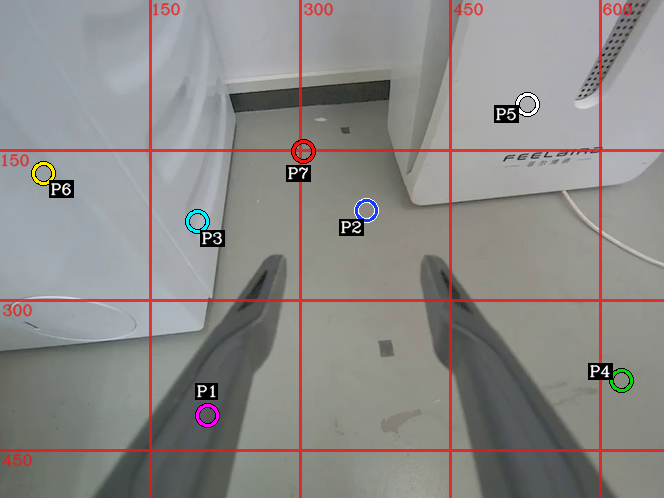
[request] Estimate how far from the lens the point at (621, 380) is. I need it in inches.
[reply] 14.5
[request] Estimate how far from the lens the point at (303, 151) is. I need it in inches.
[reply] 25.8
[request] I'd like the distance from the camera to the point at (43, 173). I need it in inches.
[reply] 8.1
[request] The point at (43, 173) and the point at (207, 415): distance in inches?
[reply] 8.7
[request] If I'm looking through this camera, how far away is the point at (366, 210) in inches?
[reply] 21.6
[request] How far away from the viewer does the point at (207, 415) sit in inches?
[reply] 2.5
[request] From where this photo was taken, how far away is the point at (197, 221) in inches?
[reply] 17.1
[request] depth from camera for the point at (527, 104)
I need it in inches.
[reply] 14.8
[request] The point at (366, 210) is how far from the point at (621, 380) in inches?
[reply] 15.5
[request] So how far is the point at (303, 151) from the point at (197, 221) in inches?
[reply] 11.5
